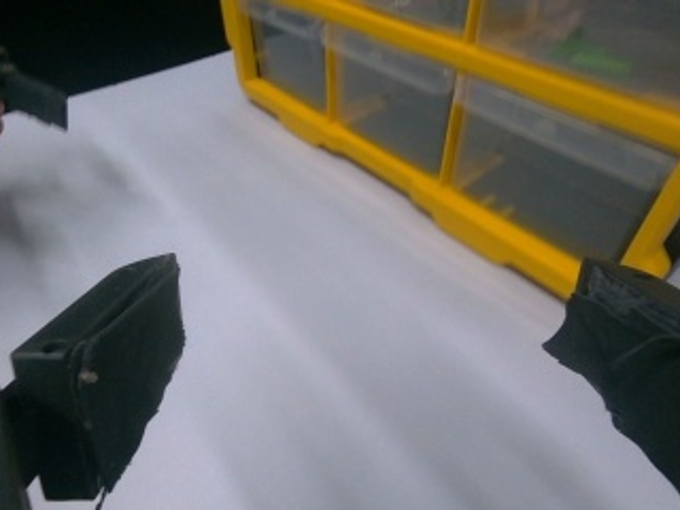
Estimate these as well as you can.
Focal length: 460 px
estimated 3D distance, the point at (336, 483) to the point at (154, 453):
8.8 centimetres.
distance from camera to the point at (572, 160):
23.5 centimetres.
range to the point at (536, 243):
27.6 centimetres.
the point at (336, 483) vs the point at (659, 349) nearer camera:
The point at (659, 349).
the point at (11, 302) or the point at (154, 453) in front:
The point at (154, 453).
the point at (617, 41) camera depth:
19.5 centimetres.
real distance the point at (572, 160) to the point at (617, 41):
5.8 centimetres.
